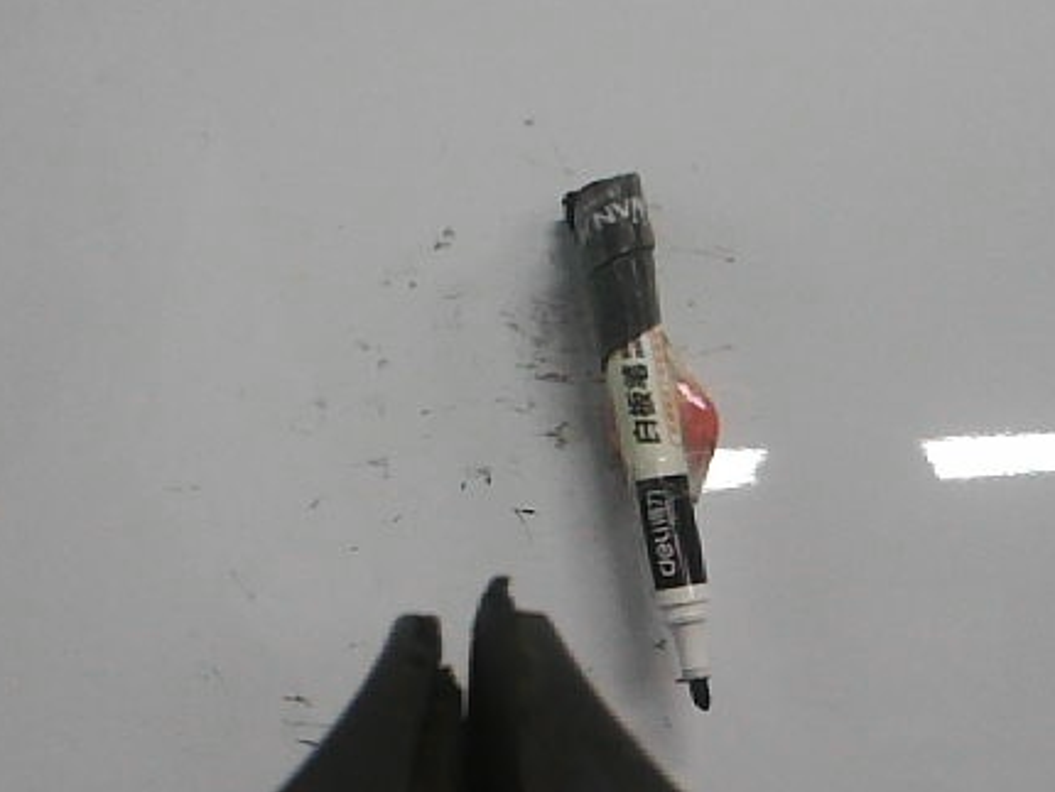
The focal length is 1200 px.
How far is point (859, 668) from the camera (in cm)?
31.7
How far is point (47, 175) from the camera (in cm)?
35.5
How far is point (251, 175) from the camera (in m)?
0.349
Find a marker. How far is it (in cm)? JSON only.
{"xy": [646, 445], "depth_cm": 30.3}
